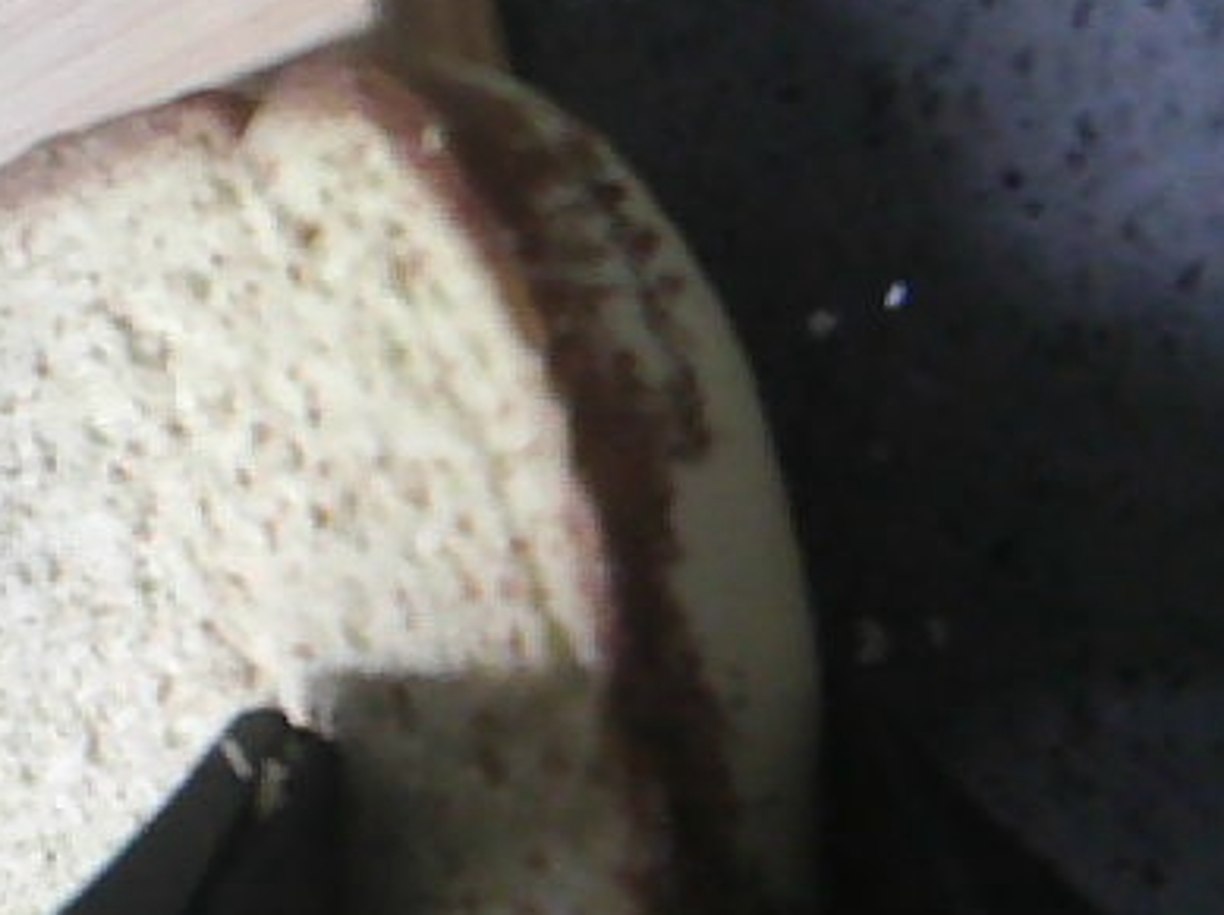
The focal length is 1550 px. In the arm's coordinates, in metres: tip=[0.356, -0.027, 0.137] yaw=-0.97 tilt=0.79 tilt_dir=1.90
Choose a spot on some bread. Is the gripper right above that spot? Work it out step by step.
Bread: pixel (328, 400)
Spot straight below the gripper: (564, 819)
Gap right in the picture ~ -0.010 m
Gap up in the picture ~ 0.033 m
Picture right, in the arm's axes = (cos(yaw), sin(yaw)) = (cos(-0.97), sin(-0.97)) = (0.565, -0.825)
Picture up, in the arm's axes = (-sin(yaw), cos(yaw)) = (0.825, 0.565)
Move = gap right * picture right + gap up * picture up = -0.010 * (0.565, -0.825) + 0.033 * (0.825, 0.565) = (0.022, 0.027) m
New position = tip + move = (0.356, -0.027) + (0.022, 0.027) = (0.378, 0.000) m
Length of the move = sqrt(0.022**2 + 0.027**2) = 0.035 m
Lined up (within 0.02 m)? 0.035 >= 0.02, so no
